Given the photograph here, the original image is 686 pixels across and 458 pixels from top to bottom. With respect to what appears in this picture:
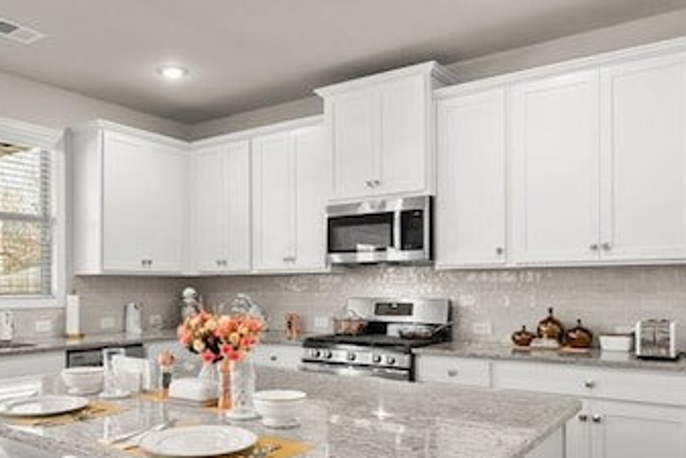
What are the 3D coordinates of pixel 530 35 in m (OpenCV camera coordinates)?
(1.06, -1.10, 3.94)

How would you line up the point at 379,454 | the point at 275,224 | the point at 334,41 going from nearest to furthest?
1. the point at 379,454
2. the point at 334,41
3. the point at 275,224

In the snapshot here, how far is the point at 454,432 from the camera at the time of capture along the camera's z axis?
1.60 metres

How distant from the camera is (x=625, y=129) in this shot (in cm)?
350

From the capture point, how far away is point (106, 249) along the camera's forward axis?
438 cm

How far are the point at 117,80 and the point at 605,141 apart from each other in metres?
3.12

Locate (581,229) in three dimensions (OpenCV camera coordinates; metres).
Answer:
(1.26, 0.02, 3.58)

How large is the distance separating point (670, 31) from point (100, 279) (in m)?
4.01

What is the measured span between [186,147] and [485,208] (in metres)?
2.52

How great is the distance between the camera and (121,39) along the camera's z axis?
12.1 feet

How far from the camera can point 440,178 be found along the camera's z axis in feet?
13.2

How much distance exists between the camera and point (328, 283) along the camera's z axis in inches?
190

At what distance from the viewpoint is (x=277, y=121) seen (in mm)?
5207

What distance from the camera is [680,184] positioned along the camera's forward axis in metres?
3.34

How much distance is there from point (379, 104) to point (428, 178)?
1.92ft

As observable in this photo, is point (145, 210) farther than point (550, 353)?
Yes

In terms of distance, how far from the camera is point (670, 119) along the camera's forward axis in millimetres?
3394

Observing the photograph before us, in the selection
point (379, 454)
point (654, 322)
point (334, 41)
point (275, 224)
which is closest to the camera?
point (379, 454)

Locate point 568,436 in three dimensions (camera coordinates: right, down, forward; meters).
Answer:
(1.13, 1.06, 3.26)

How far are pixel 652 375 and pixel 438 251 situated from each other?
1362 millimetres

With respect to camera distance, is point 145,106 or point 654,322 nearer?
point 654,322

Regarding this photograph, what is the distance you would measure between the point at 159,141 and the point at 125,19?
1536 millimetres
